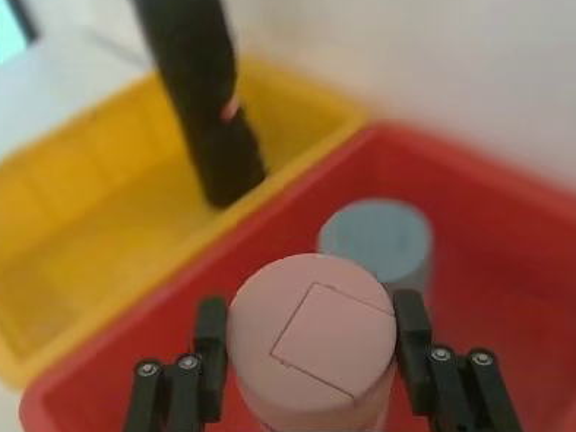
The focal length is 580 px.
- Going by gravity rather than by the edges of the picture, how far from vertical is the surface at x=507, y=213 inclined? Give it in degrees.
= 3
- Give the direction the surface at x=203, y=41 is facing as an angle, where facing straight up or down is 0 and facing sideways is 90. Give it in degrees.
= 83
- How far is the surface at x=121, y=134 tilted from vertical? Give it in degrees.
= 3
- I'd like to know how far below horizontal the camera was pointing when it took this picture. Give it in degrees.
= 45
